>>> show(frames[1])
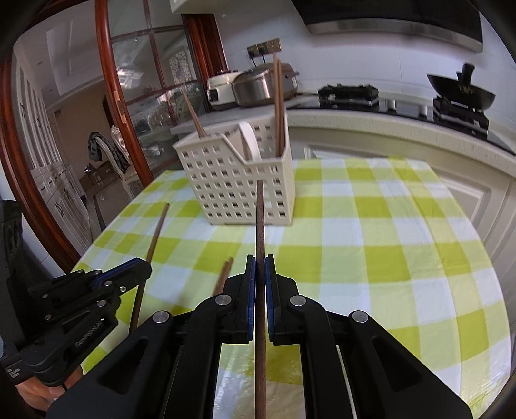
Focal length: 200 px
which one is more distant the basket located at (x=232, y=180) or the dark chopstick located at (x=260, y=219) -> the basket
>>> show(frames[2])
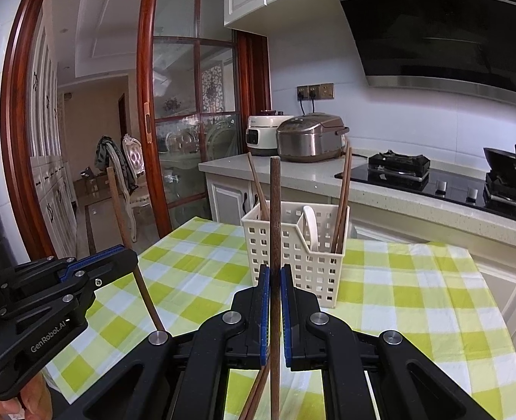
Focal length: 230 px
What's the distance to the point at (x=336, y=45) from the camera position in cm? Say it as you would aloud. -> one hundred centimetres
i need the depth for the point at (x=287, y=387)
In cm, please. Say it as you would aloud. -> twenty-two centimetres
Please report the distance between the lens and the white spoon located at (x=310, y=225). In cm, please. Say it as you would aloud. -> thirty-six centimetres
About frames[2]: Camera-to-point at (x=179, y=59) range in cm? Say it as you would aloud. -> one hundred twelve centimetres
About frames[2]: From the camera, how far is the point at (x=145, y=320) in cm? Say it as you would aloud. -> thirty-three centimetres
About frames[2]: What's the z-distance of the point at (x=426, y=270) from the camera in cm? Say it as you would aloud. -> thirty-eight centimetres
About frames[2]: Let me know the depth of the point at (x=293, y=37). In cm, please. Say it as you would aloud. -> one hundred seventeen centimetres
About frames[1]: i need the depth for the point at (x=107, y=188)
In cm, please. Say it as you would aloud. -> three hundred forty-nine centimetres
